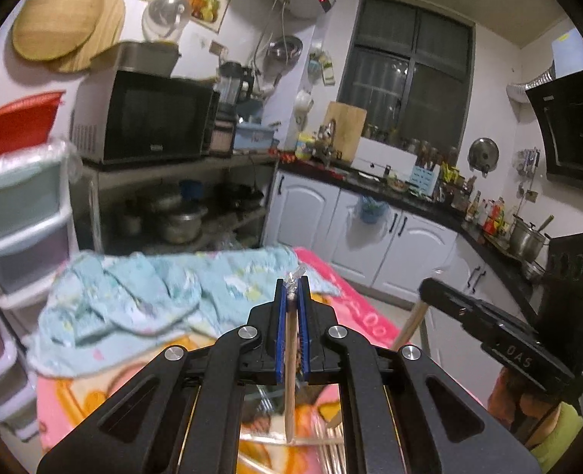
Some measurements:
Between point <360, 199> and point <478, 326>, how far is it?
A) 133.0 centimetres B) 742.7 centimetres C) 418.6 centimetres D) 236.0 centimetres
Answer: A)
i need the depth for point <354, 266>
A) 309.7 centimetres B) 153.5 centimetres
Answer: B)
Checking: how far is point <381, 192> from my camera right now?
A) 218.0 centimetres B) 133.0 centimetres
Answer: B)
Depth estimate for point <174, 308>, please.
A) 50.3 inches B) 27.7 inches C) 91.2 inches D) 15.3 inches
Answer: D)
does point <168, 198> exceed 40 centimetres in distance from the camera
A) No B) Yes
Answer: B)
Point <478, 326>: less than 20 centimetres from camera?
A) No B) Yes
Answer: B)
